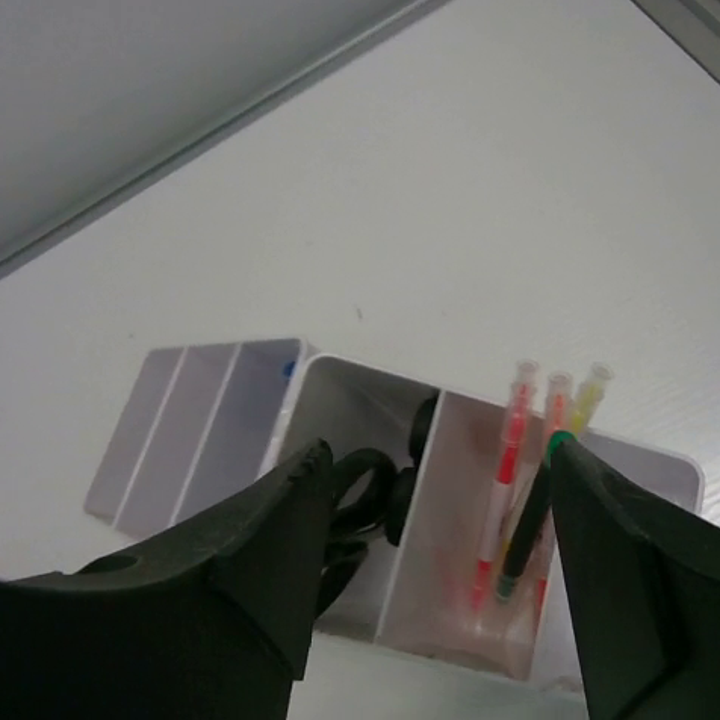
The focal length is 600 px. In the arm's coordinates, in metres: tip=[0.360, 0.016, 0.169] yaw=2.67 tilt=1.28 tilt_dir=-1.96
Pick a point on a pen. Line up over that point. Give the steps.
Pen: pixel (487, 546)
Going straight down, the gripper lands at: (514, 518)
Error right in the image: about -0.015 m
Error up in the image: about -0.008 m
Image right, in the arm's axes = (cos(yaw), sin(yaw)) = (cos(2.67), sin(2.67)) = (-0.891, 0.454)
Image up, in the arm's axes = (-sin(yaw), cos(yaw)) = (-0.454, -0.891)
Move = error right * image right + error up * image up = -0.015 * (-0.891, 0.454) + (-0.008) * (-0.454, -0.891) = (0.017, 0.000) m
Goal = tip + move = (0.360, 0.016) + (0.017, 0.000) = (0.377, 0.016) m
Distance to move = sqrt(0.017^2 + 0.000^2) = 0.017 m
Already lined up (within 0.02 m)? 0.017 < 0.02, so yes
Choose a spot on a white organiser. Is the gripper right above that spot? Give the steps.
White organiser: pixel (215, 410)
Going straight down, the gripper lands at: (514, 518)
Error right in the image: about -0.118 m
Error up in the image: about 0.046 m
Image right, in the arm's axes = (cos(yaw), sin(yaw)) = (cos(2.67), sin(2.67)) = (-0.891, 0.454)
Image up, in the arm's axes = (-sin(yaw), cos(yaw)) = (-0.454, -0.891)
Move = error right * image right + error up * image up = -0.118 * (-0.891, 0.454) + 0.046 * (-0.454, -0.891) = (0.084, -0.095) m
Goal = tip + move = (0.360, 0.016) + (0.084, -0.095) = (0.444, -0.079) m
Distance to move = sqrt(0.084^2 + (-0.095)^2) = 0.127 m
Lined up (within 0.02 m)? 0.127 >= 0.02, so no
